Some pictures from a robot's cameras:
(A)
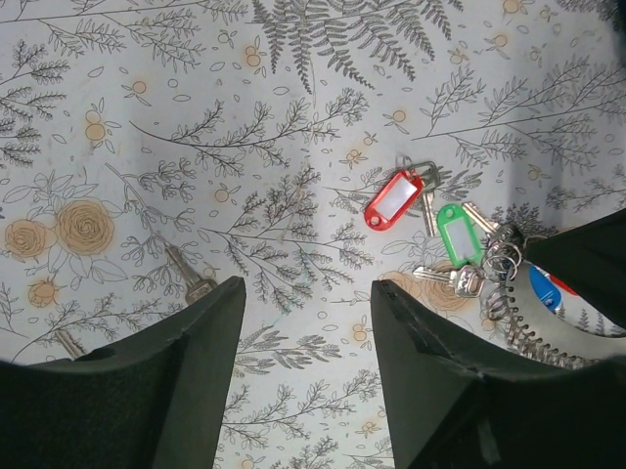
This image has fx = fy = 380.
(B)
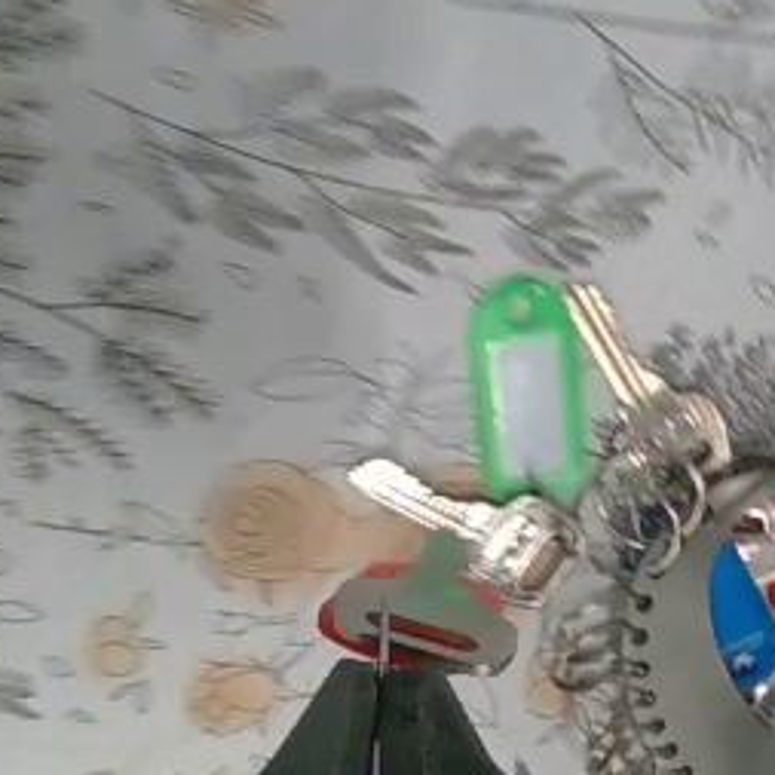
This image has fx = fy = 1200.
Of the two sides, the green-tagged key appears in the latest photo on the right.
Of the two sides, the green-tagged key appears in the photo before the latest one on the right.
